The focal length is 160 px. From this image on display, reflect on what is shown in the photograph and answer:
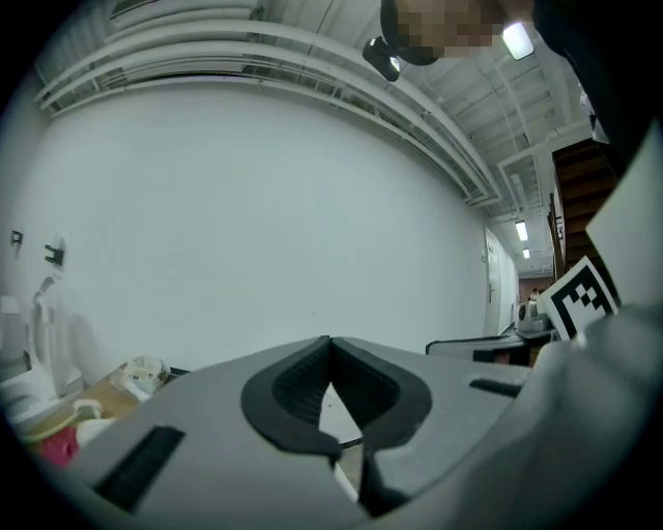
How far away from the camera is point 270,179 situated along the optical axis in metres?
0.780

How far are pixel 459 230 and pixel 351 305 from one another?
5.611ft

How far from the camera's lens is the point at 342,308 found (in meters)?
0.853

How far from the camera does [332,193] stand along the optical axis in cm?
91.8

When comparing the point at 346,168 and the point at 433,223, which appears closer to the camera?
the point at 346,168

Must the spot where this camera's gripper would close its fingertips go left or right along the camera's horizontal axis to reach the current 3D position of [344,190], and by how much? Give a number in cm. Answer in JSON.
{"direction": "right", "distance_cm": 7.6}

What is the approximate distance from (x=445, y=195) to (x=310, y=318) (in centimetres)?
199.2

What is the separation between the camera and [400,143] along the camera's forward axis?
1317 millimetres

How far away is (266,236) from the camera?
0.744m

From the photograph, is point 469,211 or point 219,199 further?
point 469,211

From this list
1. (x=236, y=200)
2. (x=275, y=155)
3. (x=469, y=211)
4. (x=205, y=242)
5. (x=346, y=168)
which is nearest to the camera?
(x=205, y=242)

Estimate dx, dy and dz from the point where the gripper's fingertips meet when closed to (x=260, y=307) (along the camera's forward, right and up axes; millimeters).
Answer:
(584, -346, -158)

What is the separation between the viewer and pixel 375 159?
1.118 m

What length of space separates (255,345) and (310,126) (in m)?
1.434

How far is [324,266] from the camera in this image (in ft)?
2.767

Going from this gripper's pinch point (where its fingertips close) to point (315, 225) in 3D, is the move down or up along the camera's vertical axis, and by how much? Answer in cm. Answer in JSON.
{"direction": "up", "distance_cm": 26.9}

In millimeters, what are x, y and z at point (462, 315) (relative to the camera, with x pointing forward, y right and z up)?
(1414, 1477, -583)

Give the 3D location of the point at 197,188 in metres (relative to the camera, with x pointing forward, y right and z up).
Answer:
(0.620, -0.699, 0.391)

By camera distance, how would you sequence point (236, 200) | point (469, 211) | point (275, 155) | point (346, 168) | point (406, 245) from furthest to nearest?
point (469, 211) → point (406, 245) → point (346, 168) → point (275, 155) → point (236, 200)

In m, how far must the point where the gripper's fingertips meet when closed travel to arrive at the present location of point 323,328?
0.749

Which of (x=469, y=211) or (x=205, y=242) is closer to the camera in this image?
(x=205, y=242)

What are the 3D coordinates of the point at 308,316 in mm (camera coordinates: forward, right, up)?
(775, -120, -271)

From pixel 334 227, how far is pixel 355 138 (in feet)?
2.813

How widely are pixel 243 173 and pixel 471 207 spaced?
9.749ft

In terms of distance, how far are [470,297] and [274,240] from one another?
2221mm

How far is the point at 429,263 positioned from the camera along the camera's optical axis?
1220 millimetres

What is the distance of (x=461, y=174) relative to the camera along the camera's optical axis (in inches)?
63.70
